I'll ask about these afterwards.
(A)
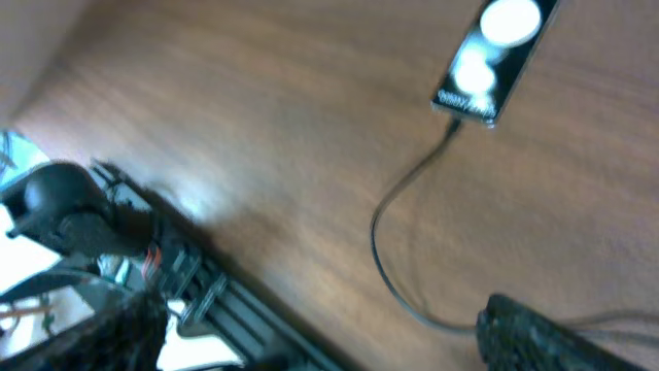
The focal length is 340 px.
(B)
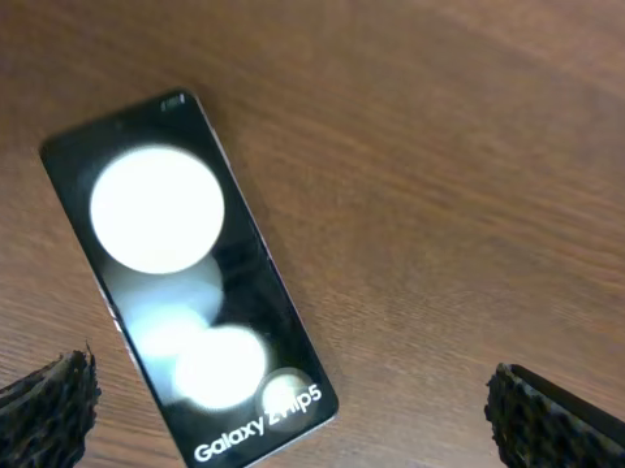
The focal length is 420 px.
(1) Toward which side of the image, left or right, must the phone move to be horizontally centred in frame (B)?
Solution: right
